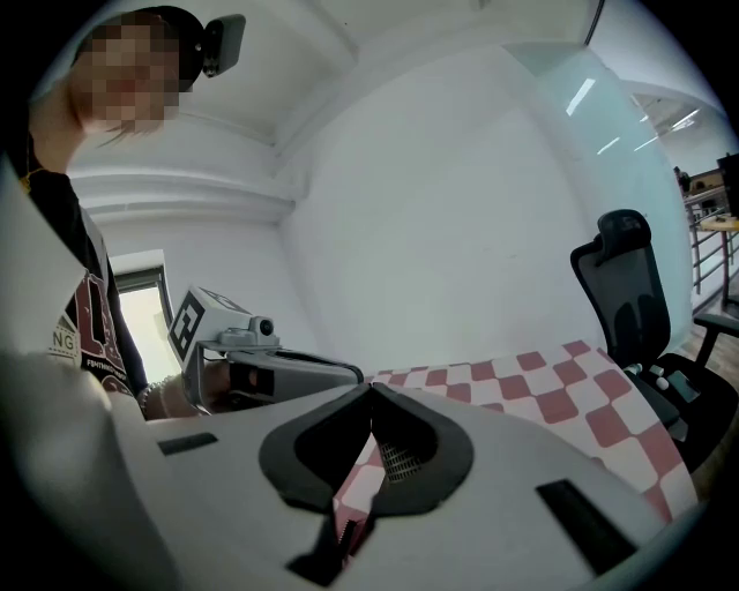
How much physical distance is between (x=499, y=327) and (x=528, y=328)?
169 mm

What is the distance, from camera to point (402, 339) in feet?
3.868

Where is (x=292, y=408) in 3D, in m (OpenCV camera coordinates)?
(-0.037, 0.052, 0.070)

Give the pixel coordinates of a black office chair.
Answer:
(622, 287)

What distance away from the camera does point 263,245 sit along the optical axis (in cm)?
143.8

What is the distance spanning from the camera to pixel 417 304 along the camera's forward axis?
1.077 metres

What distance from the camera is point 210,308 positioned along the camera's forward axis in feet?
0.370

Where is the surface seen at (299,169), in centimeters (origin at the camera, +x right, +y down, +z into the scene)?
(-64.9, -116.0, 132.5)

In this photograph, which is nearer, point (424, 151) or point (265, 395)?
point (265, 395)

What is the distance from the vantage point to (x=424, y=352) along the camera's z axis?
43.96 inches

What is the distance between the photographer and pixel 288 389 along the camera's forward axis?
113 mm

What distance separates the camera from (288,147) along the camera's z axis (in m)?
1.353

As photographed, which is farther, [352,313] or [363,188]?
[352,313]

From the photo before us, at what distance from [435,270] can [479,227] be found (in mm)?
340

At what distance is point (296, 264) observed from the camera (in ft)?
5.121

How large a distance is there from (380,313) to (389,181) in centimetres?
87.9

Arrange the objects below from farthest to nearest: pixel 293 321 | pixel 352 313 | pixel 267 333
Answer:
pixel 293 321
pixel 352 313
pixel 267 333

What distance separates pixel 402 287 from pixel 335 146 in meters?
1.221
